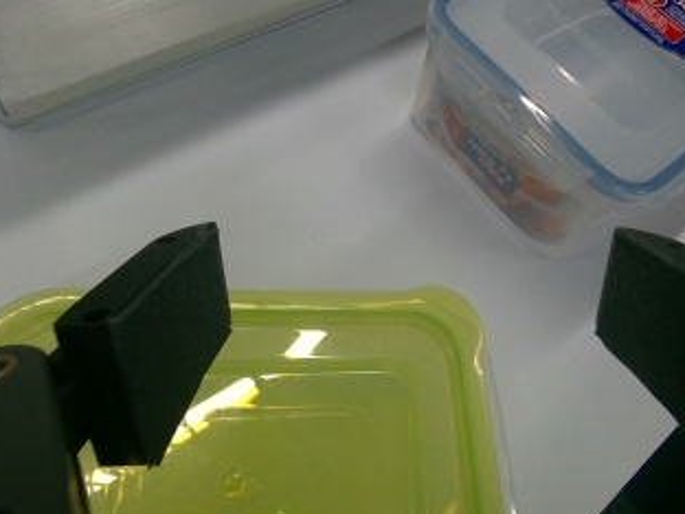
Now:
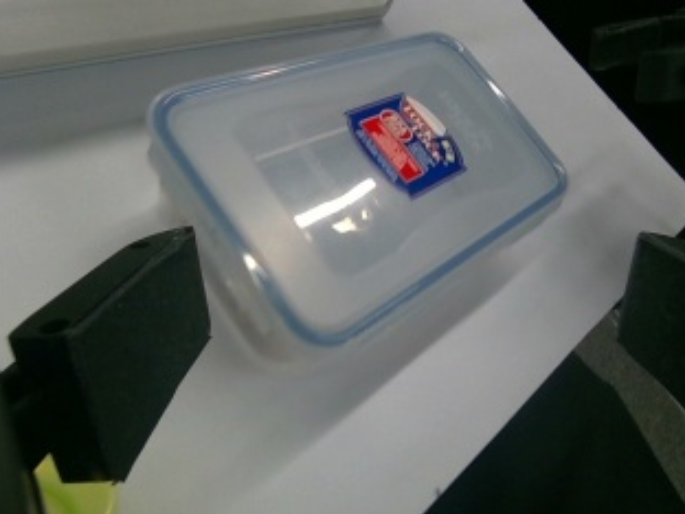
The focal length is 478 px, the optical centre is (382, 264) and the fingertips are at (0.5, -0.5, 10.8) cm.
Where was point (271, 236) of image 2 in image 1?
[562, 103]
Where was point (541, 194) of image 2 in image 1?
out of view
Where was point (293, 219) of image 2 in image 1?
[578, 88]
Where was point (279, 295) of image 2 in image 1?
[584, 152]
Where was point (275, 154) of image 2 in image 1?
[547, 34]
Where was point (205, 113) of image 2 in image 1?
[476, 4]
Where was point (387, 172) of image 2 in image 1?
[653, 36]
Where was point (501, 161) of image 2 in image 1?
out of view
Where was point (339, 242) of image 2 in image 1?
[625, 104]
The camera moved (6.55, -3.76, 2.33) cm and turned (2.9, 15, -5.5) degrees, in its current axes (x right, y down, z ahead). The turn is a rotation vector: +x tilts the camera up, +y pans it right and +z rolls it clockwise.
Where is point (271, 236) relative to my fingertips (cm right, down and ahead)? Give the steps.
Match in image 1: (562, 103)
Lens distortion: small
Without the rotation = (562, 103) rotated by (-2.9, -15, 5.5) degrees = (440, 149)
Shift in x = 440 - 271 = 169 px
Pixels from centre = 440 - 382 = 58 px
Depth = (focal length * move right - pixels from centre * move ahead) / shift = (478 * 6.55 - 58 * 2.33) / 169 = (3130.9 - 135.14) / 169 = 2995.76 / 169 = 17.7 cm
Right of the camera = (x - centre x) * depth / focal length = (271 - 382) * 17.7 / 478 = -4.1 cm
Down from the camera = (y - centre y) * depth / focal length = (236 - 264) * 17.7 / 478 = -1.0 cm
Offset = (right, down, depth) - fingertips = (-4.1, -1.0, 17.7) - (0.5, -0.5, 10.8) = (-4.6, -0.5, 6.9) cm
Would closing now pinch that exact spot? no
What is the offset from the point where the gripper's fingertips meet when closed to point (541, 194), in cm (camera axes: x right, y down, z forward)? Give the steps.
Match in image 1: out of view, so can't triangulate
Estimated depth ~ 25.2 cm
Right of the camera = (x - centre x) * depth / focal length = (541 - 382) * 25.2 / 478 = 8.4 cm
Down from the camera = (y - centre y) * depth / focal length = (194 - 264) * 25.2 / 478 = -3.7 cm
Offset = (right, down, depth) - fingertips = (8.4, -3.7, 25.2) - (0.5, -0.5, 10.8) = (7.9, -3.2, 14.4) cm
Would closing now pinch that exact spot? no
